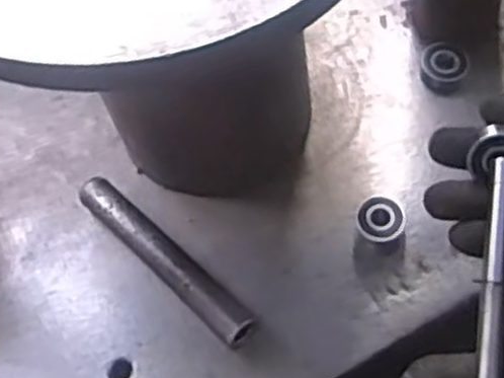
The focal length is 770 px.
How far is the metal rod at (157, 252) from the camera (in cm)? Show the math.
Edge pixels: (87, 181), (247, 337)
True size ≈ 13.6 cm
Size in pixels = √((247 - 87)² + (337 - 181)²) = 223 px
Distance = focal length · true size / size in pixels = 770 · 13.6 / 223 = 47.0 cm
